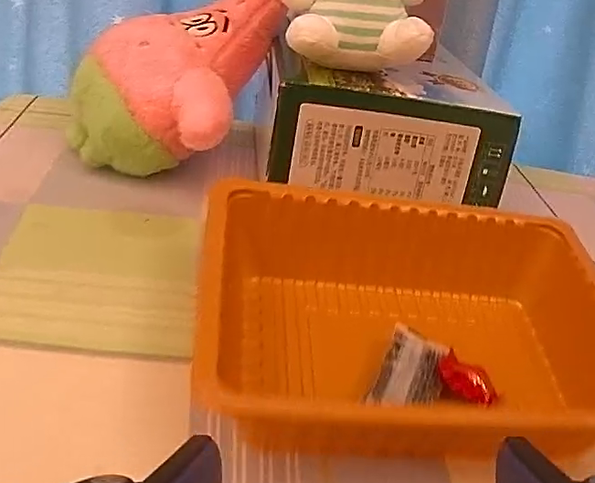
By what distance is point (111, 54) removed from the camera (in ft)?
1.918

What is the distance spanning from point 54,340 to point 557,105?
0.737 m

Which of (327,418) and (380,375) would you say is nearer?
(327,418)

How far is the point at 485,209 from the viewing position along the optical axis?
498 mm

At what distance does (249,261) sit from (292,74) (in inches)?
6.29

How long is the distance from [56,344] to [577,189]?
2.049 ft

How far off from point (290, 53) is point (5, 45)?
0.626m

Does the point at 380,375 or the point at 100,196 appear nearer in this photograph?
the point at 380,375

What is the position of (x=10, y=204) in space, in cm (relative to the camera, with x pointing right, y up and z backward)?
(-24.5, 3.4, -54.5)

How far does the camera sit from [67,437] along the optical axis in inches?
13.68

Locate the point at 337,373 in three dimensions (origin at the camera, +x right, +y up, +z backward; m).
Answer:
(0.025, -0.083, -0.424)

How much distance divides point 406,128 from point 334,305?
0.162 m

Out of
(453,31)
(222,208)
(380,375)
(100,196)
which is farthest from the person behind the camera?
(453,31)

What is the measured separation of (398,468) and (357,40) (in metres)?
0.333

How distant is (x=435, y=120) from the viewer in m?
0.542

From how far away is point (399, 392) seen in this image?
38.8 centimetres

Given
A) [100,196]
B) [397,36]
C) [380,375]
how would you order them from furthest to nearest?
[100,196]
[397,36]
[380,375]

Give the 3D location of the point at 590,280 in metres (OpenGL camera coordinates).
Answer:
(0.204, -0.026, -0.444)

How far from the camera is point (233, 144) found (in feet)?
2.352

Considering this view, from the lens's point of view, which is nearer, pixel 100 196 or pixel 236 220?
pixel 236 220

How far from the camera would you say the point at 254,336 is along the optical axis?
0.444 meters

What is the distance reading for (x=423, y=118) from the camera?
0.540 metres

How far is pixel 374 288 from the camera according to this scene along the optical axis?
1.658ft
